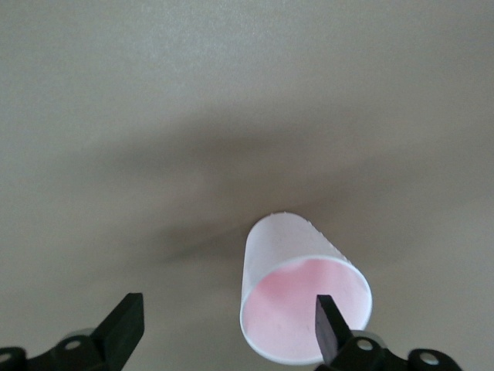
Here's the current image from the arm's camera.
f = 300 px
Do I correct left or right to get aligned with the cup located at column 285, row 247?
Right.

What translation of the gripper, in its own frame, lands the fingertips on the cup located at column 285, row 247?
0.031 m to the right, 0.028 m up and 0.008 m forward.

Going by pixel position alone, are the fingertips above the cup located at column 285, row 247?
No.

